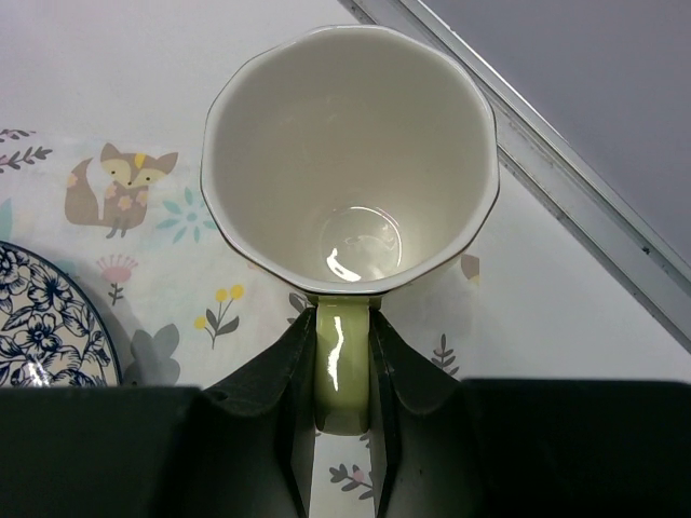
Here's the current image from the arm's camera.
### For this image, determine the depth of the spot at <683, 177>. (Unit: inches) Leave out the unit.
8.8

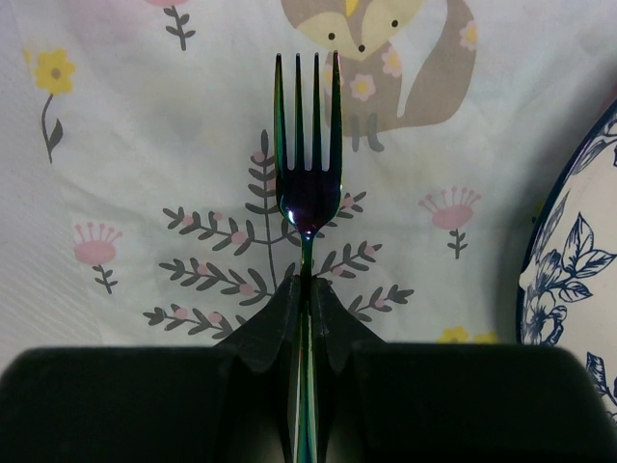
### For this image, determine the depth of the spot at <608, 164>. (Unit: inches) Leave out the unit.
5.4

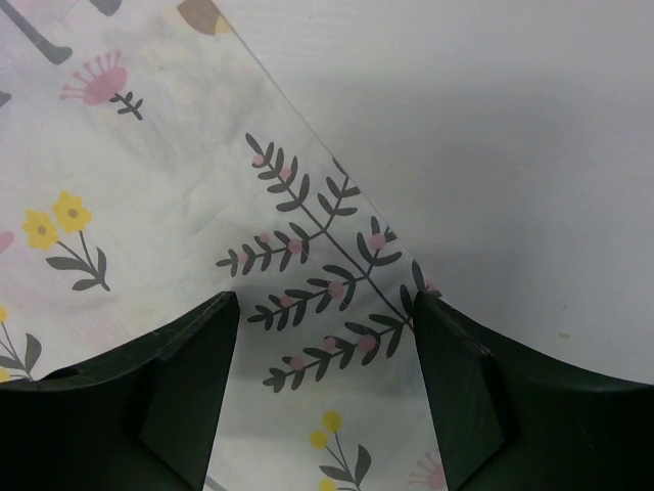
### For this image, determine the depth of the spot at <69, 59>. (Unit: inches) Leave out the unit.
5.5

